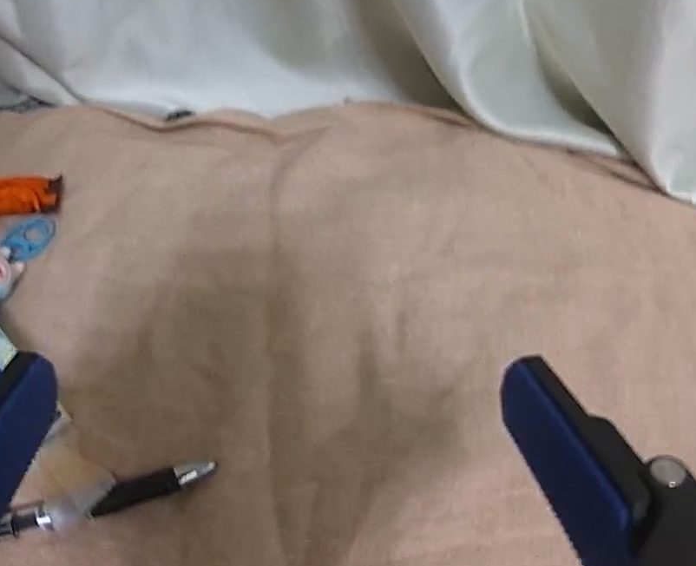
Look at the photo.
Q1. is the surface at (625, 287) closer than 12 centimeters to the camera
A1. No

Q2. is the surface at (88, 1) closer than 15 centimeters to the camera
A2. No

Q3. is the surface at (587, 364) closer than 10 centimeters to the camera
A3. No

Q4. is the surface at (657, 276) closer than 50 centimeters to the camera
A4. Yes

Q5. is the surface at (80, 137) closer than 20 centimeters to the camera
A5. No

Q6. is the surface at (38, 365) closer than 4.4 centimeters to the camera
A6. No

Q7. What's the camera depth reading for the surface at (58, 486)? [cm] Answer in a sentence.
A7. It's 17.8 centimeters away.

